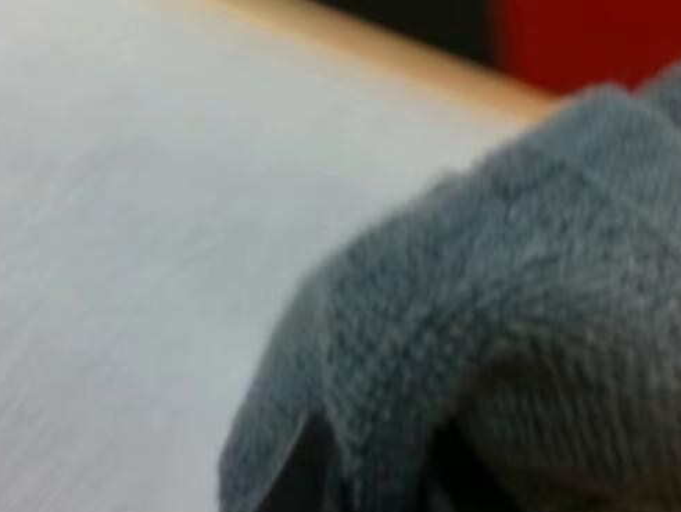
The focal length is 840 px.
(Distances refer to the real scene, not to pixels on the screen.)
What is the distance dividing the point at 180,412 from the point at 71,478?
0.050 meters

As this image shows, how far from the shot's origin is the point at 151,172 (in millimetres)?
430

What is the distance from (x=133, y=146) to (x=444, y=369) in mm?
365

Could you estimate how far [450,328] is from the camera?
102 mm

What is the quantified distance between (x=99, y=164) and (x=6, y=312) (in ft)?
0.313

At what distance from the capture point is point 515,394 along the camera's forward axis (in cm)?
10.5

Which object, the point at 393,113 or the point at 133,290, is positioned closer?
the point at 133,290

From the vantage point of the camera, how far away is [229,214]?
0.422m

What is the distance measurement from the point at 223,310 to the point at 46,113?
0.495 feet

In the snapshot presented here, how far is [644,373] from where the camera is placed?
100 mm

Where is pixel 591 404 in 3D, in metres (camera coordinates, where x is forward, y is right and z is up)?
(0.103, 0.030, -0.018)

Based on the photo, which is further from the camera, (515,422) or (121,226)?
(121,226)

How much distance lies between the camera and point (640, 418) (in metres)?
0.102

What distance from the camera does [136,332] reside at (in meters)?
0.373

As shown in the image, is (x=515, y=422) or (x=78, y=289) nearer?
(x=515, y=422)

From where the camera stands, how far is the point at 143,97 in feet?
1.509

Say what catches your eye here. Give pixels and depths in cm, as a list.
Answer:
- towel (566, 322): 10.1 cm

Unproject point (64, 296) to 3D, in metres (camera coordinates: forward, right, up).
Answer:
(0.378, -0.124, -0.018)
